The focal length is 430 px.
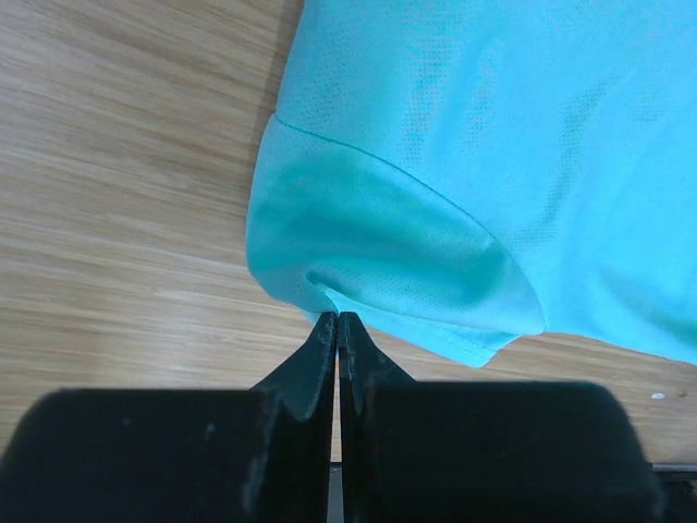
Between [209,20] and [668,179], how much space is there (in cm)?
21.1

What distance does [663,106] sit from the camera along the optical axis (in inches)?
7.03

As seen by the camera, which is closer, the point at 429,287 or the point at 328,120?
the point at 328,120

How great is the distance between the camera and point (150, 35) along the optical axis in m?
0.123

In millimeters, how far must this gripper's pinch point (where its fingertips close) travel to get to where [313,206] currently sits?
44

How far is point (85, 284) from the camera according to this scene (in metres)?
0.163

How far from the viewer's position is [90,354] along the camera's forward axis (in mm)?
183

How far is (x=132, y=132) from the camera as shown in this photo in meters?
0.136

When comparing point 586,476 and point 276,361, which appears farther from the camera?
point 276,361

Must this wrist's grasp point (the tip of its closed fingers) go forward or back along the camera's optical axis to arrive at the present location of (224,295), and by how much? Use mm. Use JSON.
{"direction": "forward", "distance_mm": 34}

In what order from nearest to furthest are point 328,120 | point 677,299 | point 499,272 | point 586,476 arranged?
1. point 586,476
2. point 328,120
3. point 499,272
4. point 677,299

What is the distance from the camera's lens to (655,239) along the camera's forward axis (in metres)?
0.222

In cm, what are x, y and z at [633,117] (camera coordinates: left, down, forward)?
(-12.0, -6.2, 17.8)

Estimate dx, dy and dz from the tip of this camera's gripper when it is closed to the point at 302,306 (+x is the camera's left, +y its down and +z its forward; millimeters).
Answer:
(17, 0, 33)

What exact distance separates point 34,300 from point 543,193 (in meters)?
0.213

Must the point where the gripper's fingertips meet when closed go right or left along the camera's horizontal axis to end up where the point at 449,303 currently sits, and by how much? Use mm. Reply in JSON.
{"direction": "right", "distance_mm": 49}

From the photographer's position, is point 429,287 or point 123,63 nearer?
point 123,63

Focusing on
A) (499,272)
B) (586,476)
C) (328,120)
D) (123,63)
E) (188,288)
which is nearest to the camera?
(586,476)

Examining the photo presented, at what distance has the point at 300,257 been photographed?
0.557 feet

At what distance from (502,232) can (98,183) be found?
0.537 feet

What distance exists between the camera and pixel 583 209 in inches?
7.83

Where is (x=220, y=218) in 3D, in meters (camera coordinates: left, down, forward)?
(0.049, -0.017, 0.161)

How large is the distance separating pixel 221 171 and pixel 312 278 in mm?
53

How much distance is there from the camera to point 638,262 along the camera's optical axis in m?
0.229

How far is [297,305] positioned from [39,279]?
9.7 centimetres

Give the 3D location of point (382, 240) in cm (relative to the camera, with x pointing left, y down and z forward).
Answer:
(-1.4, -1.0, 17.9)

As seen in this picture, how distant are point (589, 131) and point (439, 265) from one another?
0.083 metres
